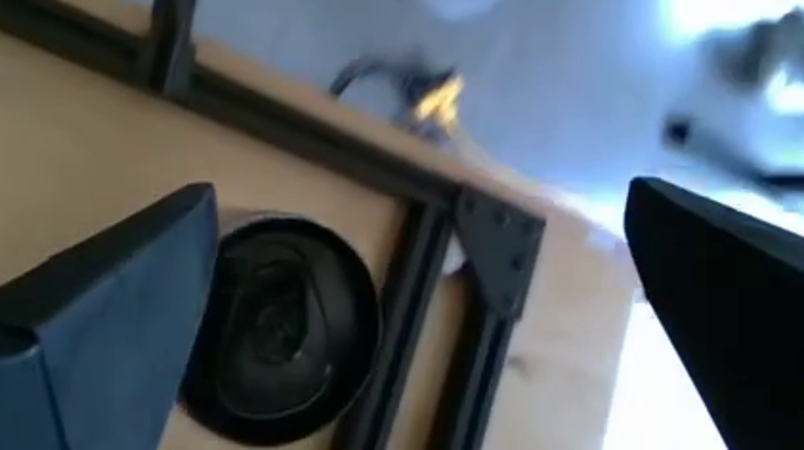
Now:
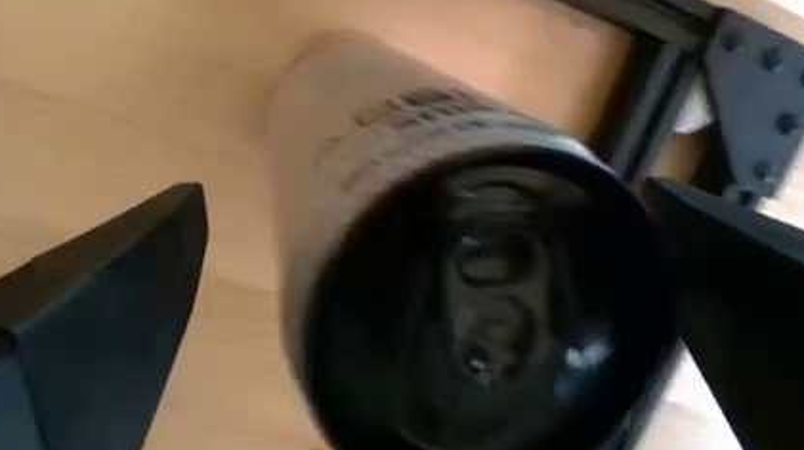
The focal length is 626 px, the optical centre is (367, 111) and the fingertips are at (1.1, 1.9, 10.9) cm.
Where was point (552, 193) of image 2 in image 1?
[312, 251]
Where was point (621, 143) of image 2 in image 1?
[404, 283]
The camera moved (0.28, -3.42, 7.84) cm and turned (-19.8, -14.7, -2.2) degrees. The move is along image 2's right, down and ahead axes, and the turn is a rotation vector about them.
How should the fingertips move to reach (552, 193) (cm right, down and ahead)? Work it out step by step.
Same point in image 1: (312, 251)
Lens distortion: small
Corrected for the turn = (312, 251) rotated by (19.8, 14.7, 2.2) degrees = (474, 32)
Parallax in y = 32 - 193 = -161 px
Pixels from centre = 32 - 111 = -79 px
Depth = (focal length · move down - pixels from centre · move ahead) / parallax = (626 · (-3.42) - (-79) · 7.84) / (-161) = (-2140.92 - (-619.36)) / (-161) = -1521.56 / (-161) = 9.5 cm
Right of the camera = (x - centre x) · depth / focal length = (552 - 367) · 9.5 / 626 = 2.8 cm
Down from the camera = (y - centre y) · depth / focal length = (193 - 111) · 9.5 / 626 = 1.2 cm
From the fingertips = (right, down, depth) - fingertips = (2.8, 1.2, 9.5) - (1.1, 1.9, 10.9) = (1.7, -0.7, -1.4) cm
Between the fingers? maybe
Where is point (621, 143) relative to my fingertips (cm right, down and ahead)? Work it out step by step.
Same point in image 1: (404, 283)
Lens distortion: small
Corrected for the turn = (404, 283) rotated by (19.8, 14.7, 2.2) degrees = (566, 69)
Parallax in y = 69 - 143 = -74 px
Pixels from centre = 69 - 111 = -42 px
Depth = (focal length · move down - pixels from centre · move ahead) / parallax = (626 · (-3.42) - (-42) · 7.84) / (-74) = (-2140.92 - (-329.28)) / (-74) = -1811.64 / (-74) = 24.5 cm
Right of the camera = (x - centre x) · depth / focal length = (621 - 367) · 24.5 / 626 = 9.9 cm
Down from the camera = (y - centre y) · depth / focal length = (143 - 111) · 24.5 / 626 = 1.3 cm
From the fingertips = (right, down, depth) - fingertips = (9.9, 1.3, 24.5) - (1.1, 1.9, 10.9) = (8.8, -0.6, 13.6) cm
Between the fingers? no
